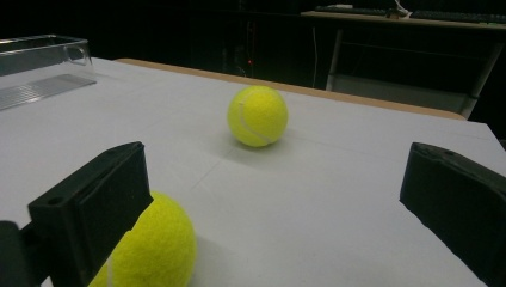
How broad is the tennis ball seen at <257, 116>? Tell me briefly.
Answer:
For the tennis ball seen at <257, 116>, the width is 62 mm.
